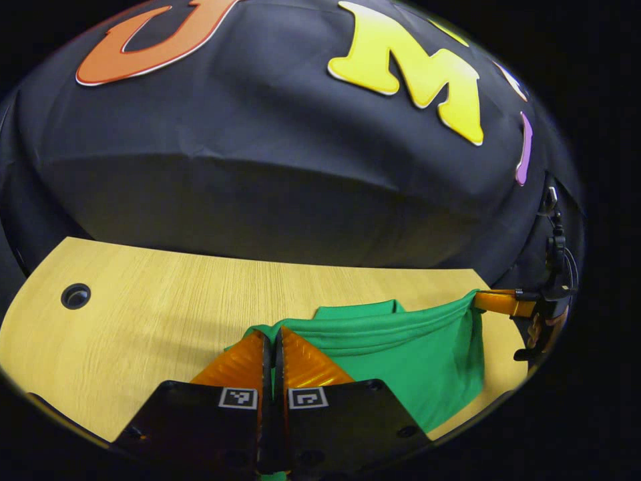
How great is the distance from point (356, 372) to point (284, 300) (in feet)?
0.471

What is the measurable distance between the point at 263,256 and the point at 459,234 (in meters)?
0.439

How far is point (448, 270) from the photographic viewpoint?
51.6 cm

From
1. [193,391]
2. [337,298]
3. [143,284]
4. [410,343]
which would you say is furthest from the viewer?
[337,298]

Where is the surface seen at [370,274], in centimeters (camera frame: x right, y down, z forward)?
(9.7, 7.3, 39.4)

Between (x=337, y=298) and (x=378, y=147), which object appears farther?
(x=337, y=298)

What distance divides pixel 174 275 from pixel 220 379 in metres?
0.232

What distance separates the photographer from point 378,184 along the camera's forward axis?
298 millimetres

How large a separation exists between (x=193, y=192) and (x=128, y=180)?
0.103 meters

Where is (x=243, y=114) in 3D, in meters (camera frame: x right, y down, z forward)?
(-0.082, -0.171, 0.200)

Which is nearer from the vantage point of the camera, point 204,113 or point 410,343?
point 204,113

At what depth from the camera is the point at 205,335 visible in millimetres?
186

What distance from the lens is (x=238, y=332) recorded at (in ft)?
0.676

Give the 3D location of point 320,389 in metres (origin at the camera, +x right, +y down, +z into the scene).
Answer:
(0.004, 0.065, 0.065)

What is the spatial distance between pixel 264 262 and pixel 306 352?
0.802 ft

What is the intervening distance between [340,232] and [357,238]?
3.7cm

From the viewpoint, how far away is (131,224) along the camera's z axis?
0.228 meters

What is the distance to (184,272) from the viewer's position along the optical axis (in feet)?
0.829

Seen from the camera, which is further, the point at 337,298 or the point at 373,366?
the point at 337,298

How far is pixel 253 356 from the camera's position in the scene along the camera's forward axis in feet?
0.321

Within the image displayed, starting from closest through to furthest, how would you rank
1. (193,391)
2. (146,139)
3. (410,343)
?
(193,391), (146,139), (410,343)

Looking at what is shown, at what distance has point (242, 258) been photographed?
322mm

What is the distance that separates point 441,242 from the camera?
0.427 meters
